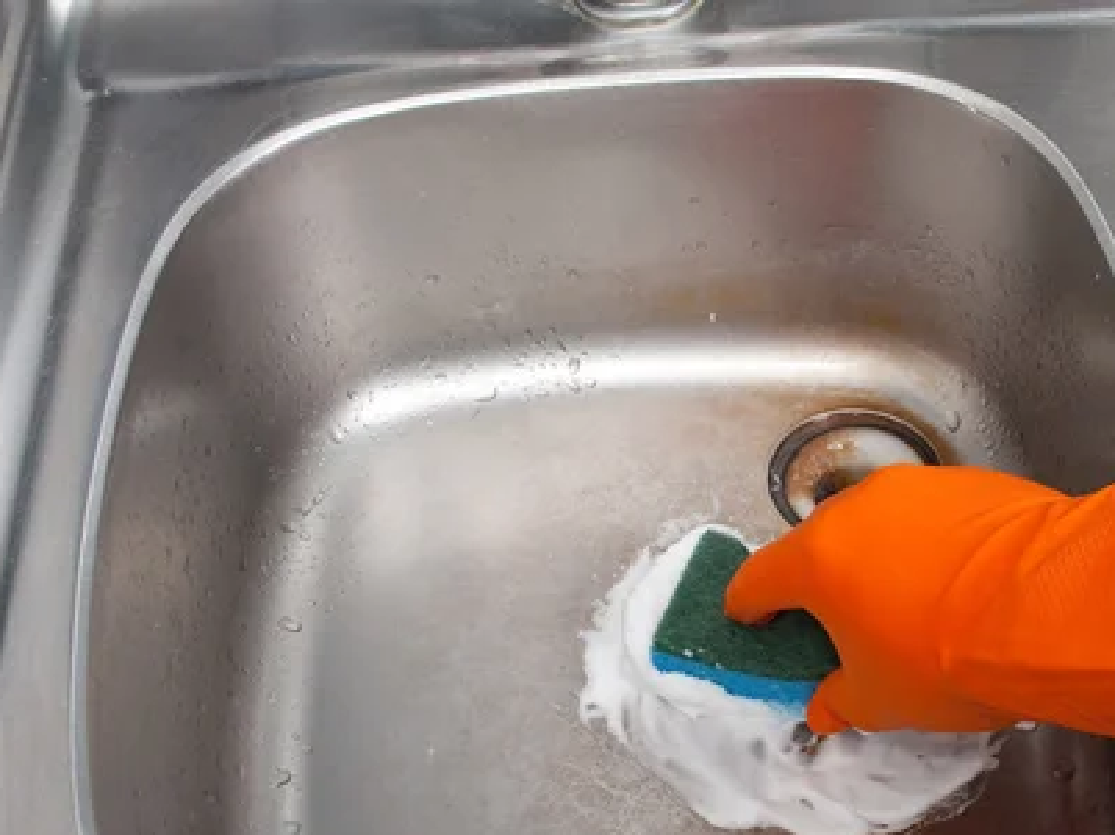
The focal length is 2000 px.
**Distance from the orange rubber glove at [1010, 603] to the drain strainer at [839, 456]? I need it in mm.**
226 millimeters

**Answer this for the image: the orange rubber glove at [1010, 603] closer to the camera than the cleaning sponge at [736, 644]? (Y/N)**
Y

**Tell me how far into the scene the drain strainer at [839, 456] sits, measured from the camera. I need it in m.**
0.893 meters

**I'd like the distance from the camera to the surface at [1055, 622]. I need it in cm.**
66.2 centimeters

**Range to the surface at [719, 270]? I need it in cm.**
88.6 centimeters

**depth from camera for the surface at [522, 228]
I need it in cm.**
85.9 centimeters

